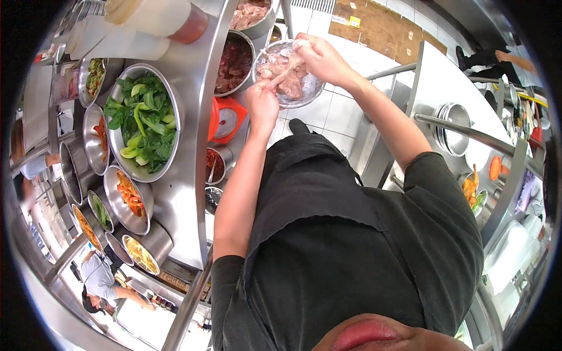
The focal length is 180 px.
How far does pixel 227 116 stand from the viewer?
1.695 feet

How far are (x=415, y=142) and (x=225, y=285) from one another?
422mm

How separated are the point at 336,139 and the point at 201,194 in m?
1.232

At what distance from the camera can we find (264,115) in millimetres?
330

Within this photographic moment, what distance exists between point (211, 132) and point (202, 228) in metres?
0.236

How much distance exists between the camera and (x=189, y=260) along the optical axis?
39.0cm

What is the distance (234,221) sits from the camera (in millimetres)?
329

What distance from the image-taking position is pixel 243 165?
1.133 feet

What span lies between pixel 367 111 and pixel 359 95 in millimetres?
42

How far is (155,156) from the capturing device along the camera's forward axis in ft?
0.736

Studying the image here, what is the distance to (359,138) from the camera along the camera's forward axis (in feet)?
3.801

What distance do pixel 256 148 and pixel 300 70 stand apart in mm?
213

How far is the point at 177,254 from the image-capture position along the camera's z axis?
0.391 m

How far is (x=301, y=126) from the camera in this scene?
4.470 feet

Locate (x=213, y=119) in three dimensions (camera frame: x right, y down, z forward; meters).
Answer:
(-0.171, -0.155, 0.410)

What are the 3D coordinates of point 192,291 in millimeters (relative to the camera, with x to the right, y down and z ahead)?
(-222, 274, 347)

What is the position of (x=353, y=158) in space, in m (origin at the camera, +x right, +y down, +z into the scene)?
(0.520, -0.171, 1.243)
